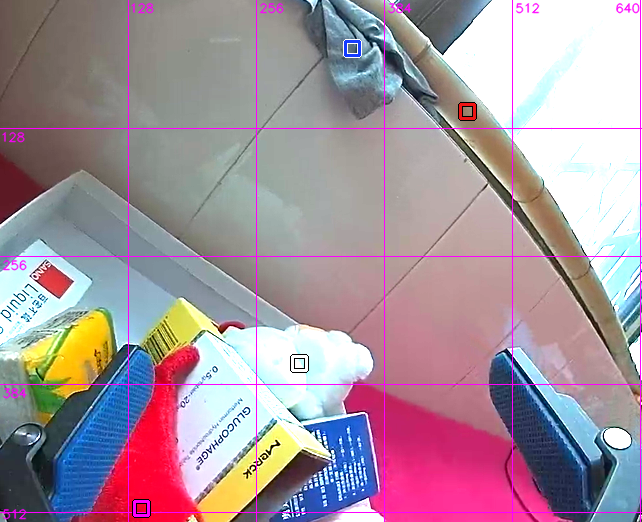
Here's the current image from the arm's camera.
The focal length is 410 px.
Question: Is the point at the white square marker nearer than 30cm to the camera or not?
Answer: yep

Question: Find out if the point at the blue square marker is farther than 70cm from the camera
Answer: nope

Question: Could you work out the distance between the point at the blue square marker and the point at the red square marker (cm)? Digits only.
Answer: 14.2

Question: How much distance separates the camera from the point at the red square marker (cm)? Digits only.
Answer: 35.3

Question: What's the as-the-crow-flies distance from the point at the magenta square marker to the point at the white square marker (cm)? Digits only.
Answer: 12.8

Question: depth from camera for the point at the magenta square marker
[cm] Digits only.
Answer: 10.2

